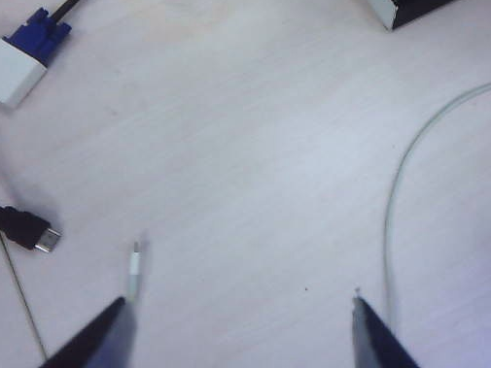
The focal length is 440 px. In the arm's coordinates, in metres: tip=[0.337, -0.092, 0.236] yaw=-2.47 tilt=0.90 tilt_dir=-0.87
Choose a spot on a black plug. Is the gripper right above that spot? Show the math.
Black plug: at (26, 230)
Going straight down, the gripper lands at: (274, 319)
Error right in the picture ≈ -0.162 m
Error up in the picture ≈ 0.051 m
Picture right, in the arm's axes = (cos(yaw), sin(yaw)) = (cos(-2.47), sin(-2.47)) = (-0.783, -0.622)
Picture up, in the arm's axes = (-sin(yaw), cos(yaw)) = (0.622, -0.783)
Move = error right * picture right + error up * picture up = -0.162 * (-0.783, -0.622) + 0.051 * (0.622, -0.783) = (0.159, 0.061) m
Goal = tip + move = (0.337, -0.092) + (0.159, 0.061) = (0.496, -0.031) m
Distance to move = sqrt(0.159^2 + 0.061^2) = 0.170 m
Lined up (within 0.02 m)? 0.170 >= 0.02, so no
